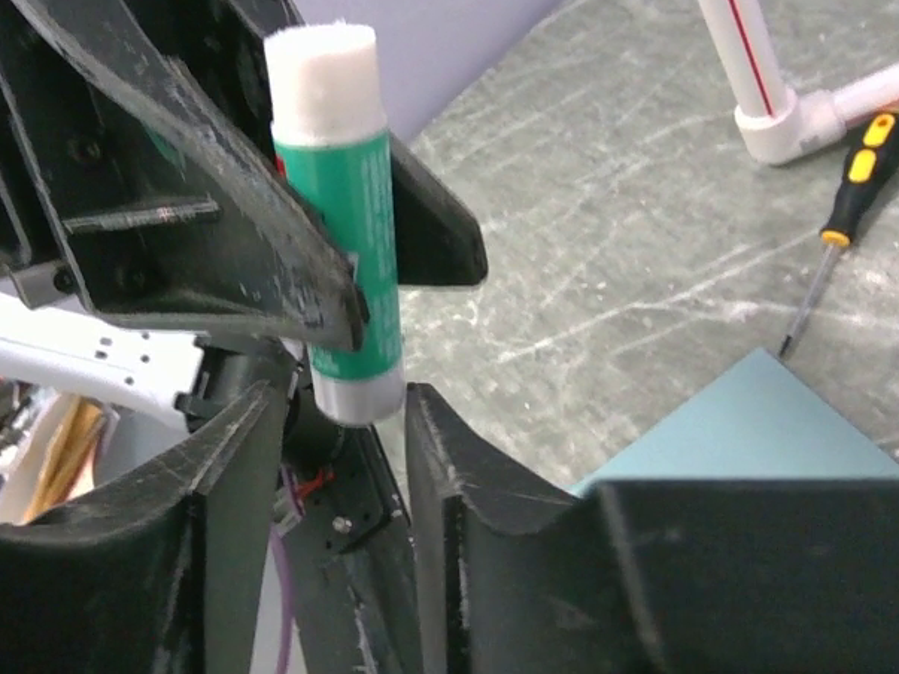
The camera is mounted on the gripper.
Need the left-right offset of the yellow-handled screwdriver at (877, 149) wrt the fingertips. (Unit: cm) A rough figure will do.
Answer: It comes to 29 centimeters to the right.
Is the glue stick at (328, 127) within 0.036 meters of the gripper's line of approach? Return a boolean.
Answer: False
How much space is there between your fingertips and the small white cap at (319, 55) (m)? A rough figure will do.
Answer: approx 0.08 meters
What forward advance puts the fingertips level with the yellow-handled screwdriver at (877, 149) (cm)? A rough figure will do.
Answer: 23 centimeters more.
